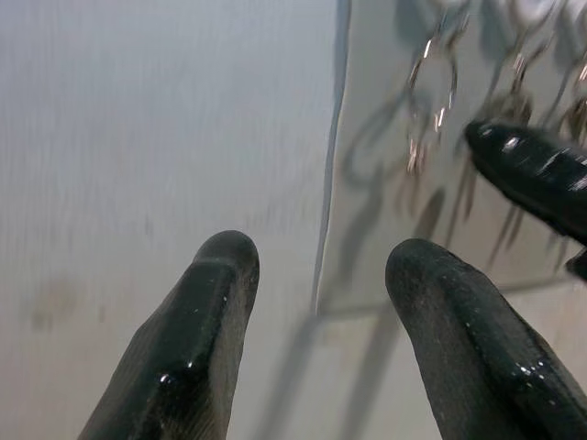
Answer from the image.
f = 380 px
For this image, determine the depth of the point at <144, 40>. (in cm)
15.0 centimeters
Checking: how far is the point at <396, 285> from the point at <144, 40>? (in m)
0.137 meters
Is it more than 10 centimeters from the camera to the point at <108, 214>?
Yes
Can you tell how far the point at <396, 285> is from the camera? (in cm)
10.0 centimeters
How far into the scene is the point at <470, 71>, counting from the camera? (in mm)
197 millimeters
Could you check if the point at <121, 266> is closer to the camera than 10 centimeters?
No
